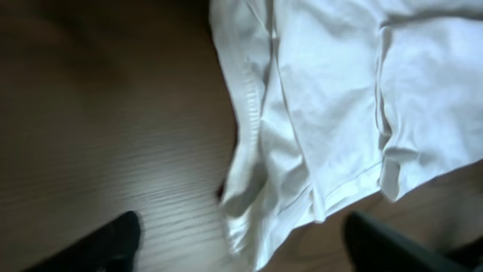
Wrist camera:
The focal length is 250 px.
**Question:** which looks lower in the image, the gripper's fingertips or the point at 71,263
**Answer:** The point at 71,263

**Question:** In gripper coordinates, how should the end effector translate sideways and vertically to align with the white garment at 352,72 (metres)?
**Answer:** 0.102m right, 0.025m up

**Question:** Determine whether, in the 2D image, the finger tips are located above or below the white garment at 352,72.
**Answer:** Below

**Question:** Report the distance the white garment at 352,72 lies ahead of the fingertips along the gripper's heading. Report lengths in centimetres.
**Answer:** Roughly 15.9cm

